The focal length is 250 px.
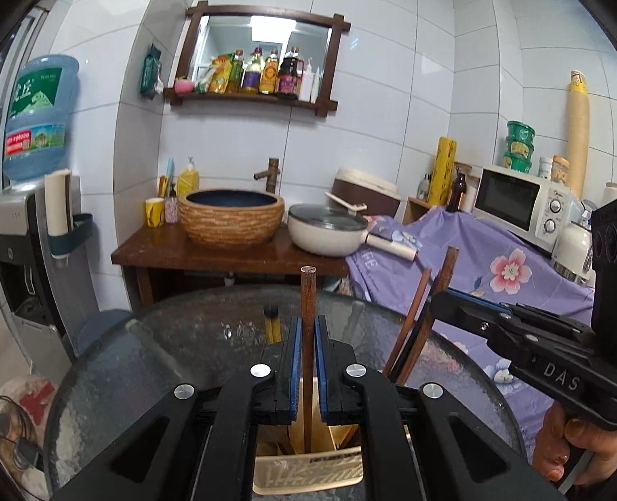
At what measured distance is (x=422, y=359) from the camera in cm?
42.0

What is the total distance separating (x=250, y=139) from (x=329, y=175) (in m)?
0.409

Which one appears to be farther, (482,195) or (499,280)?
(482,195)

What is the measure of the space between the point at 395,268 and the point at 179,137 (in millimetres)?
1045

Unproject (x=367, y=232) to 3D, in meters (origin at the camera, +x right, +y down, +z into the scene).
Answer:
(0.194, -0.060, 0.808)

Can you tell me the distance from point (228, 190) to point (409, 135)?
0.946m

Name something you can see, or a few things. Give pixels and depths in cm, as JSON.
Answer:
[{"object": "round table", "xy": [168, 343], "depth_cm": 36.9}, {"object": "cream holder", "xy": [306, 470], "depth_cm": 13.3}, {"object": "chopstick", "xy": [308, 310], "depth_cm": 11.8}]

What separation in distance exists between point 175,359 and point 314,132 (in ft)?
3.405

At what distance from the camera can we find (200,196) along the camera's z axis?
35.07 inches

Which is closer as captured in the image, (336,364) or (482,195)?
(336,364)

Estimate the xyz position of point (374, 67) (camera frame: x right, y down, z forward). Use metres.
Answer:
(0.325, -0.916, 0.955)

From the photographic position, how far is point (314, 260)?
798 mm

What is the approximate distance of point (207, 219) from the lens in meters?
0.686

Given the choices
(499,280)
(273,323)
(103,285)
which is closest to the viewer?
(273,323)

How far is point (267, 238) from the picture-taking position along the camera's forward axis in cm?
83.4

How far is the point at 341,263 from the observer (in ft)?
2.665

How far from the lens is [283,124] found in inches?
39.59

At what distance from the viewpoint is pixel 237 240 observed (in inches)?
29.14
